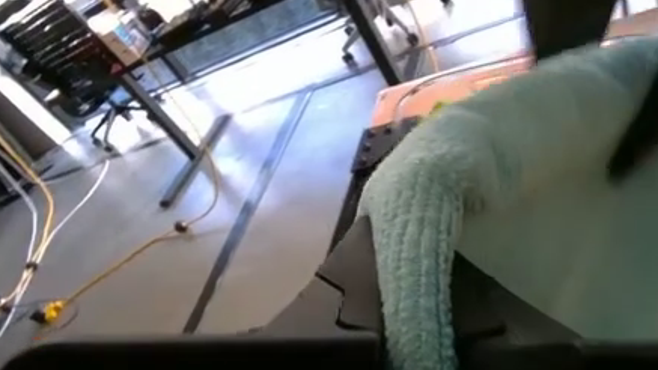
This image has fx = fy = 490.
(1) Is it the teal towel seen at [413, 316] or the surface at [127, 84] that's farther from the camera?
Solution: surface at [127, 84]
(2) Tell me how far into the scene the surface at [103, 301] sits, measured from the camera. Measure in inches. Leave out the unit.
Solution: 88.8
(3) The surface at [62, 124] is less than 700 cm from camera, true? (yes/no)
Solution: Yes
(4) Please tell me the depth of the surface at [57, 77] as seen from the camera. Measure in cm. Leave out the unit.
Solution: 203.9
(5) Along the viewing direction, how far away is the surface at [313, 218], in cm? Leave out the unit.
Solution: 190.6
